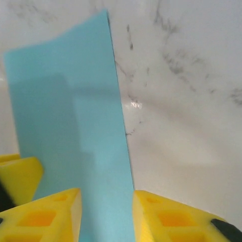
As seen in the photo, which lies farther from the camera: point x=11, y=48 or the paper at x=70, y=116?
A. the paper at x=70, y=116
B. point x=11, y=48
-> B.
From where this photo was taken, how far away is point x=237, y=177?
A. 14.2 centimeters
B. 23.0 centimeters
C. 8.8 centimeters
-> C.
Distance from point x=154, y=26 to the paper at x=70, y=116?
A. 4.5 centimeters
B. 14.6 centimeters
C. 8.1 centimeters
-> C.
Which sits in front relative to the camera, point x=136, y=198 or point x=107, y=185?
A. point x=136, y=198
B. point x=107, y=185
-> A.
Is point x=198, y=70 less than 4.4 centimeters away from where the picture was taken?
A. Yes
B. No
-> B.
